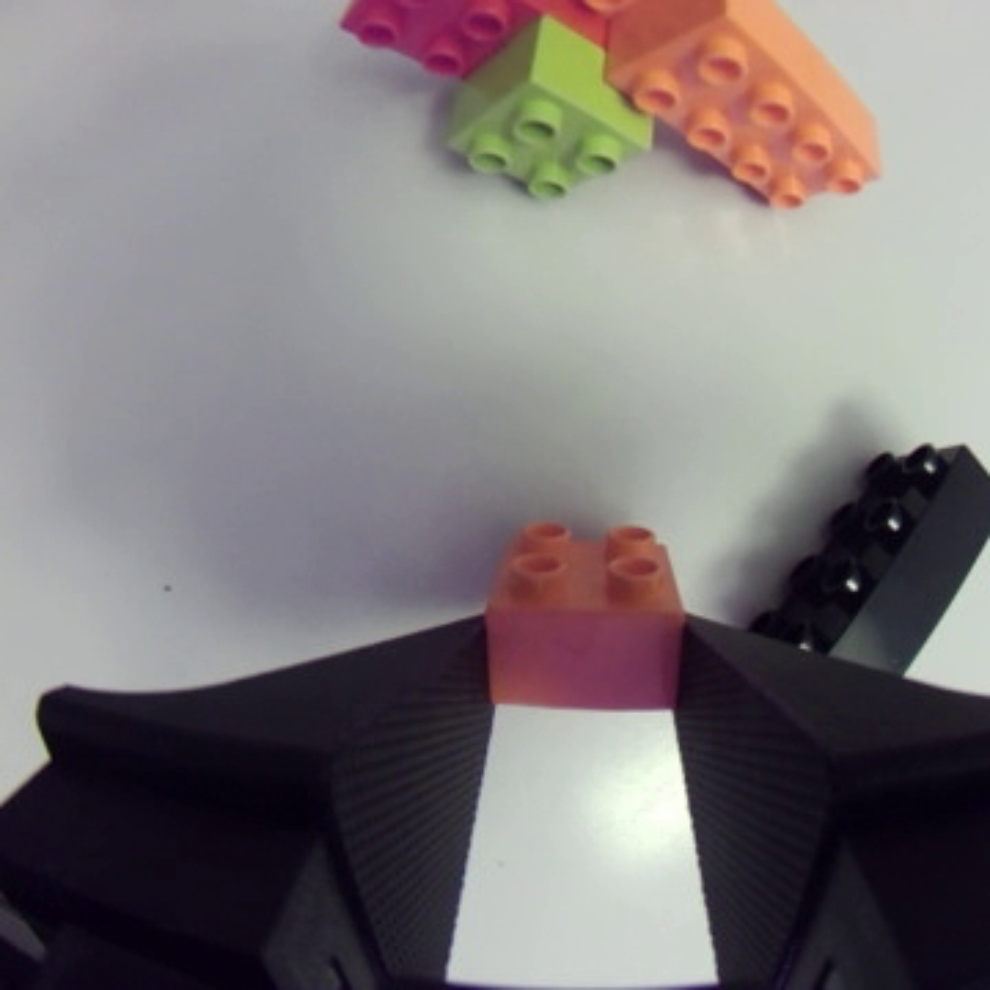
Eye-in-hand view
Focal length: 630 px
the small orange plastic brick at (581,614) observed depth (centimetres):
10.0
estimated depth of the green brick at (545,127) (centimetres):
11.0
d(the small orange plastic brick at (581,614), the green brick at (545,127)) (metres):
0.091
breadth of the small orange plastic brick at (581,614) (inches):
1.3
